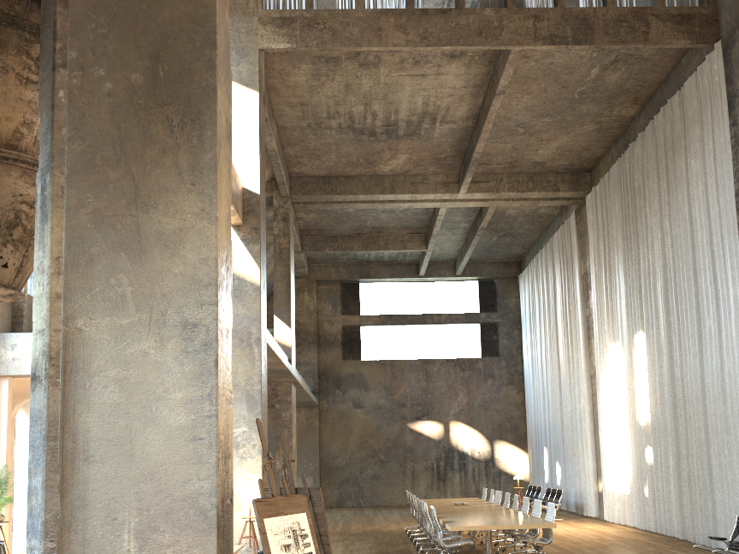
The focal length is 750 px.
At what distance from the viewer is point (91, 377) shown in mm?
5234

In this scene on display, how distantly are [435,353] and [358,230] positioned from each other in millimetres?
33173

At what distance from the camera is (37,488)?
615 cm

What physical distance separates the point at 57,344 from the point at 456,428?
2334 centimetres

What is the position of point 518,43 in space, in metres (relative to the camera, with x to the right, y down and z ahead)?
(2.57, -3.98, 13.50)

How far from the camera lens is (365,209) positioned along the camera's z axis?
76.5ft

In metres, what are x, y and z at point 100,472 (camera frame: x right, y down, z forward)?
(-1.85, 1.34, 5.08)

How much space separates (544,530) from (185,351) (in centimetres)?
832

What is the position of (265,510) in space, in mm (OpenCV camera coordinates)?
(-724, 1620, 5082)

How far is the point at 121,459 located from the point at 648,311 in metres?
13.4

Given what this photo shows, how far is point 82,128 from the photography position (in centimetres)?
567

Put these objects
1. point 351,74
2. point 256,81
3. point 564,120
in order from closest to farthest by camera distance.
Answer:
1. point 256,81
2. point 351,74
3. point 564,120

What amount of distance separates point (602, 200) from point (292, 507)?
51.4 feet

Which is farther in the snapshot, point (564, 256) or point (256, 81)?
point (564, 256)

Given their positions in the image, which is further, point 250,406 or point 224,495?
point 250,406

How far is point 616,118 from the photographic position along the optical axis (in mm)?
17609

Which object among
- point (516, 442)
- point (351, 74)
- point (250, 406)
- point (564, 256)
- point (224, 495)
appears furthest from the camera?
point (516, 442)

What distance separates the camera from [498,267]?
29.6 metres

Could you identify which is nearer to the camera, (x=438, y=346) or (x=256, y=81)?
(x=256, y=81)

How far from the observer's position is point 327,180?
67.7 feet

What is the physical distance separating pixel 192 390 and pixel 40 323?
207cm

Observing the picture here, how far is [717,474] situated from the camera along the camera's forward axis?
503 inches

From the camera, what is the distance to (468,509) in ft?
46.4
